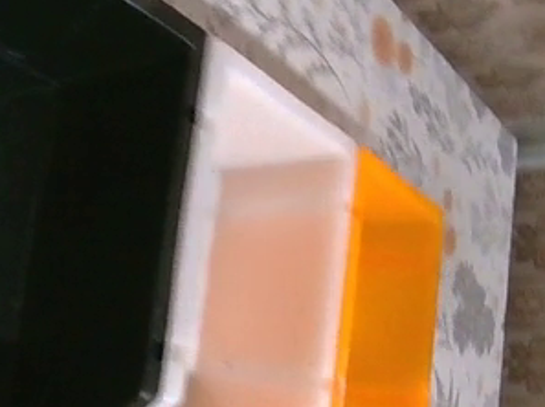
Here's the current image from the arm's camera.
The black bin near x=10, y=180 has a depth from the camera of 11.4 inches.
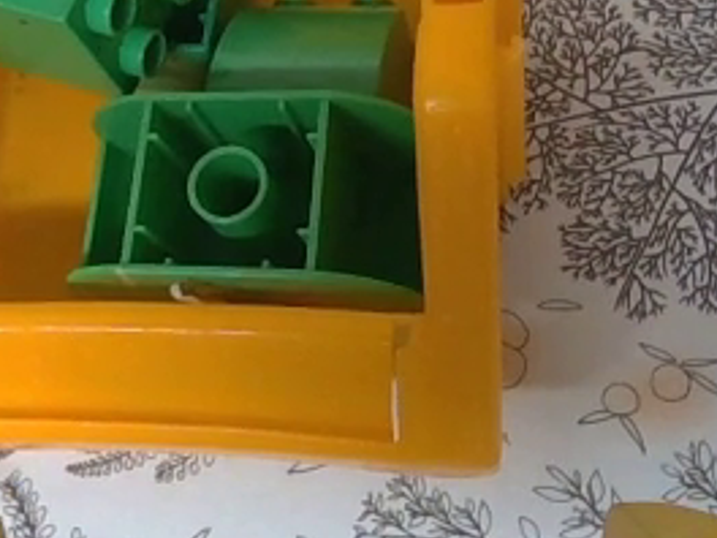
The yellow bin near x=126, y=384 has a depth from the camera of 6.7 inches.
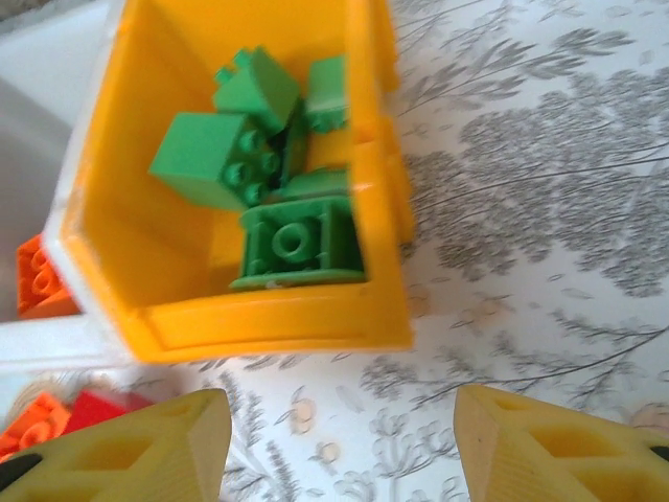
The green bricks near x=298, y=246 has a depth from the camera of 6.5 inches.
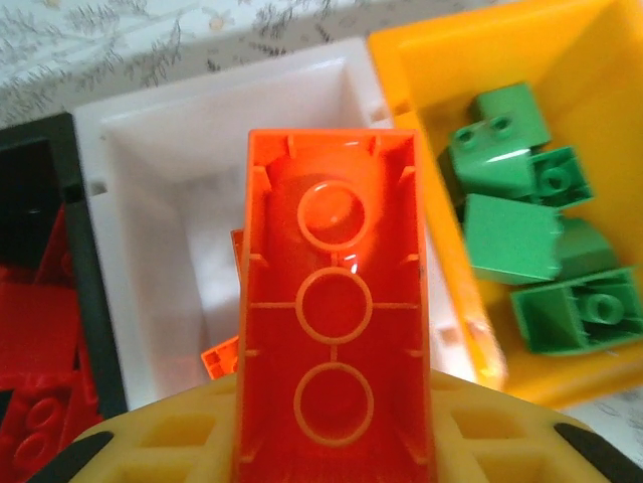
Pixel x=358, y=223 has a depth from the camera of 3.0 inches.
